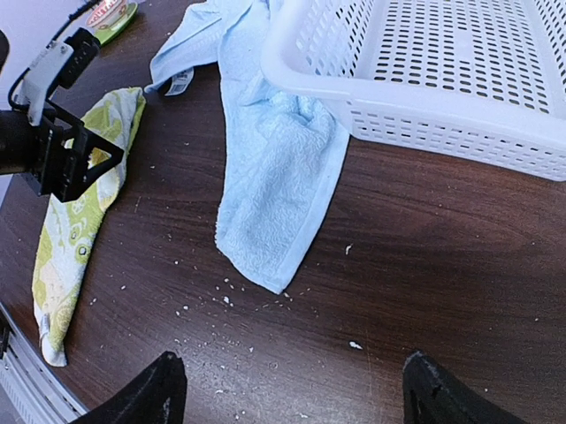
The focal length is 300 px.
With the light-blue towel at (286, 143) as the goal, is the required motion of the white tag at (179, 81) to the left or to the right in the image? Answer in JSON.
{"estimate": "right"}
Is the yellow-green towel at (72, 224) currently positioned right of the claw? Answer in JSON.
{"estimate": false}
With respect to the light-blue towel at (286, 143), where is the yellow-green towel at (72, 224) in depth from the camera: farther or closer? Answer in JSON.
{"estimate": "farther"}
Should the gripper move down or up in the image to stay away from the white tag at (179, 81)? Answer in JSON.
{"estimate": "down"}
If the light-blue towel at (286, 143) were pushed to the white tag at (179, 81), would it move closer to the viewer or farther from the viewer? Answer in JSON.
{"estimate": "farther"}
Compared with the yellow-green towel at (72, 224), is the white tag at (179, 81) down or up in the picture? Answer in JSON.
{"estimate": "up"}
